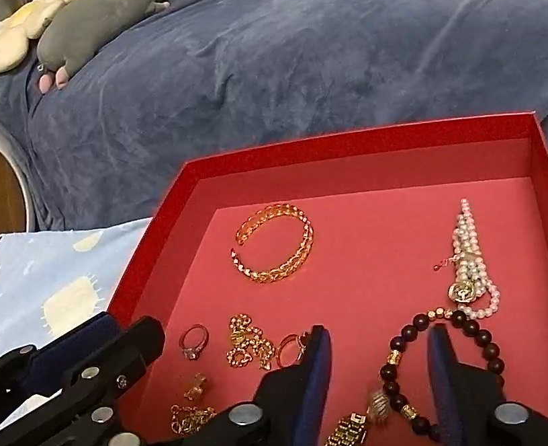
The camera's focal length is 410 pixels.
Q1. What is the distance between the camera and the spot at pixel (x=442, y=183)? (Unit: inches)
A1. Around 9.7 inches.

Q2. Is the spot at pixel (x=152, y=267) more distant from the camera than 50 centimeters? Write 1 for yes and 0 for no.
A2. 0

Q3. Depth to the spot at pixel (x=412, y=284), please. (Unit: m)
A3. Its depth is about 0.211 meters.

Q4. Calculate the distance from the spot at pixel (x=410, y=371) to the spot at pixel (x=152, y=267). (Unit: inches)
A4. About 6.7 inches apart.

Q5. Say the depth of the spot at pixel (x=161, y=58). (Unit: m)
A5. It's 0.775 meters away.

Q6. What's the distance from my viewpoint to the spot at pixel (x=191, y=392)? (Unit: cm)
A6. That's 22.3 centimeters.

